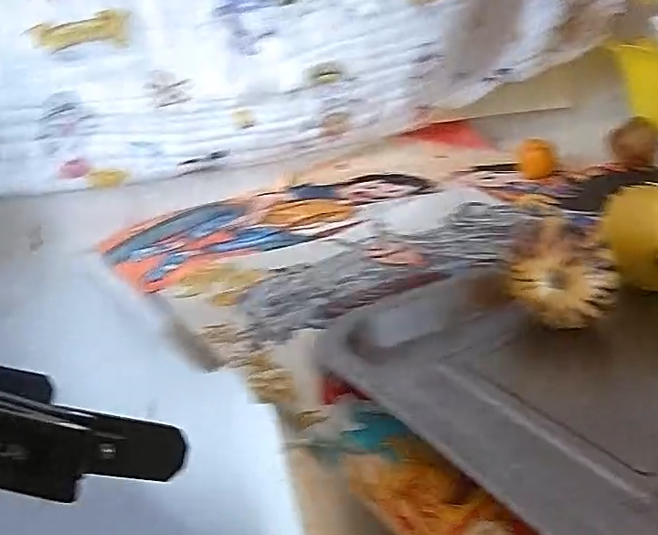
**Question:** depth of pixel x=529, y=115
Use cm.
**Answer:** 71.9 cm

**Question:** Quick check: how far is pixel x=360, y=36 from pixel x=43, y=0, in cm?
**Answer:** 25.7 cm

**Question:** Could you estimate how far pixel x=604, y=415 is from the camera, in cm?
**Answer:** 23.4 cm

